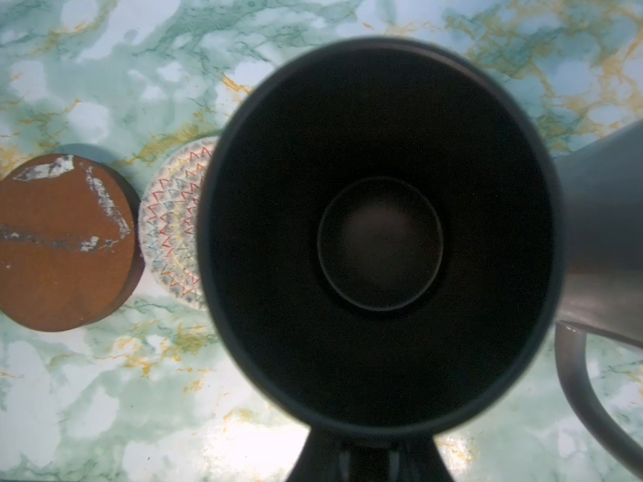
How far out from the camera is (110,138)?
0.212m

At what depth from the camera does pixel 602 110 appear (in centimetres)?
14.5

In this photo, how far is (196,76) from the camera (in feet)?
0.658

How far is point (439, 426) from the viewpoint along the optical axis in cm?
5.4

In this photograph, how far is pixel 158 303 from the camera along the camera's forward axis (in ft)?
0.669

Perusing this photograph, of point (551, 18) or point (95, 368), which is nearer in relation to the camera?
point (551, 18)

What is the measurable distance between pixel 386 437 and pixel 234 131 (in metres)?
0.073

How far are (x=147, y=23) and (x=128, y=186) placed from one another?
0.359ft

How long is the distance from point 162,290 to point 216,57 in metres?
0.155

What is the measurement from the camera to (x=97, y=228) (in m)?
0.199

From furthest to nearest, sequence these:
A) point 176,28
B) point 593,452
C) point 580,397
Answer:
point 176,28 > point 593,452 > point 580,397

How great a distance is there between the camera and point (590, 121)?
0.147 metres

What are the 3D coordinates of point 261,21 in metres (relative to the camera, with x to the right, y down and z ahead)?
(-0.040, -0.143, 0.192)

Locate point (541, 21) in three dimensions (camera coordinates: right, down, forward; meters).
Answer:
(0.145, -0.137, 0.154)

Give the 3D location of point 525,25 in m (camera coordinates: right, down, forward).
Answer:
(0.135, -0.134, 0.156)

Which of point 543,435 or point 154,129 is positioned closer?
point 543,435

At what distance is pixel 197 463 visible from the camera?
0.646 ft

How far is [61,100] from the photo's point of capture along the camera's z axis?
0.220 metres

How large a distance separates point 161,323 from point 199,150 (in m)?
0.112

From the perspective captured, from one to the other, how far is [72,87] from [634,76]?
1.254 ft

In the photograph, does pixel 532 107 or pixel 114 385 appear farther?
pixel 114 385

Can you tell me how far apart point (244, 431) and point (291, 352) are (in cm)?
14.3

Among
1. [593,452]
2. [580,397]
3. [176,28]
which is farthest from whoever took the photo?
[176,28]
